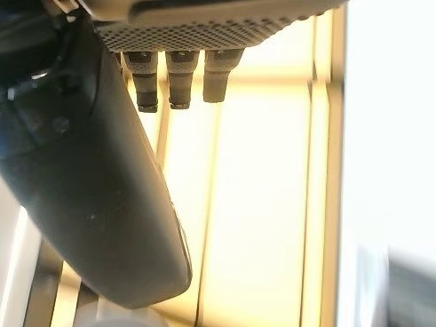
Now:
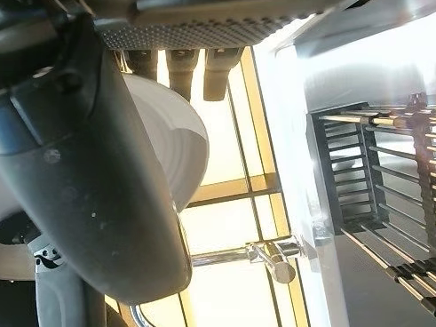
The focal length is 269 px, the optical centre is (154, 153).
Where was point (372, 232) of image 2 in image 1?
out of view
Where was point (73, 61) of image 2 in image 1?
on the gripper
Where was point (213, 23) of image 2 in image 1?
on the gripper
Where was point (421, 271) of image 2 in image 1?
out of view
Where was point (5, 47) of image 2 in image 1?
on the gripper
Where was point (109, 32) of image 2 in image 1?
on the gripper
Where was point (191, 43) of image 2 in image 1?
on the gripper
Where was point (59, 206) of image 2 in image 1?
on the gripper
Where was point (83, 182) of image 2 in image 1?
on the gripper
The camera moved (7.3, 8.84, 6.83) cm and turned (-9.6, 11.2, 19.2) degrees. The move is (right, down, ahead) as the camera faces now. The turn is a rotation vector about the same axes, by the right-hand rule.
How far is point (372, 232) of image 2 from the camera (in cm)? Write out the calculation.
Same point in image 1: out of view, so can't triangulate
Estimated depth ≈ 45.0 cm
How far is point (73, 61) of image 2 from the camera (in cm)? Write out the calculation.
Same point in image 1: it moves with the camera, so can't triangulate
Estimated depth ≈ 5.1 cm
